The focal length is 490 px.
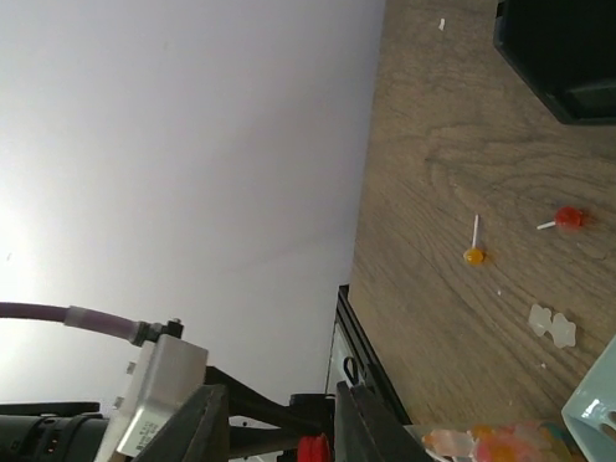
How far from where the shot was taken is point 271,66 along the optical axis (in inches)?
28.26

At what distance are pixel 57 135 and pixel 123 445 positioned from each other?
2.026 ft

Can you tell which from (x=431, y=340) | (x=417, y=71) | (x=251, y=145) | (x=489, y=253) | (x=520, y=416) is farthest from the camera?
(x=251, y=145)

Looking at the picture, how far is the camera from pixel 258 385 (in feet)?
3.015

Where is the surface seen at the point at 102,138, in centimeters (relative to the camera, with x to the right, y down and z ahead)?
(-30.8, -13.9, 70.6)

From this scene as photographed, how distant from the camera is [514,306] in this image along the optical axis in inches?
14.67

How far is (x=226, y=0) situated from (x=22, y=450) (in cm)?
62.3

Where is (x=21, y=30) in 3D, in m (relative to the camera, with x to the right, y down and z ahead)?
(-0.393, -0.276, 0.637)

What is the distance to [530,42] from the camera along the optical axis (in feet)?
0.846

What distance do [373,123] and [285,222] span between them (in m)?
0.219

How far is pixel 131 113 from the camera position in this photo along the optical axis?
0.703 metres

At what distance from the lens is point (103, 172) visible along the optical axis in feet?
2.371

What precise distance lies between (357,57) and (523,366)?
52.4 centimetres

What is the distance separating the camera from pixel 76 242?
75.2 centimetres

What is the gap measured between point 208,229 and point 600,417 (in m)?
0.617

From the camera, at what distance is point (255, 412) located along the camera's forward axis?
279 mm

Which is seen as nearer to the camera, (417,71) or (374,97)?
(417,71)

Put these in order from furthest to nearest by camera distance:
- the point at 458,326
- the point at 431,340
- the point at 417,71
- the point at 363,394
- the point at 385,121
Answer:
1. the point at 385,121
2. the point at 417,71
3. the point at 431,340
4. the point at 458,326
5. the point at 363,394

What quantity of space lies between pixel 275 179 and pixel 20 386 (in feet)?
1.956

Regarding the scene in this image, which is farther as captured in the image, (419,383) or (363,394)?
(419,383)

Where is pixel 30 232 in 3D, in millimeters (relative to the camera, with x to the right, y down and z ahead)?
(-439, 3, 733)

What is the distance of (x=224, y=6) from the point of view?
2.226ft

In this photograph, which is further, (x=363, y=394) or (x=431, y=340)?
(x=431, y=340)
